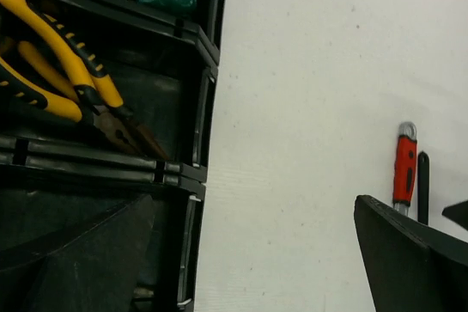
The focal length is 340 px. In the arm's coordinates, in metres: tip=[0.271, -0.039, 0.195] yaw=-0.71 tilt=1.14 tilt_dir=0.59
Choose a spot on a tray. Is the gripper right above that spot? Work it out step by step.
Tray: pixel (204, 118)
Going straight down, the gripper lands at: (153, 214)
Offset right in the image ≈ 0.035 m
Offset up in the image ≈ 0.092 m
Image right, in the arm's axes = (cos(yaw), sin(yaw)) = (cos(-0.71), sin(-0.71)) = (0.758, -0.652)
Image up, in the arm's axes = (-sin(yaw), cos(yaw)) = (0.652, 0.758)
Move = offset right * image right + offset up * image up = 0.035 * (0.758, -0.652) + 0.092 * (0.652, 0.758) = (0.087, 0.047) m
Goal = tip + move = (0.271, -0.039) + (0.087, 0.047) = (0.358, 0.008) m
Distance to move = sqrt(0.087^2 + 0.047^2) = 0.099 m
Lined up (within 0.02 m)? 0.099 >= 0.02, so no
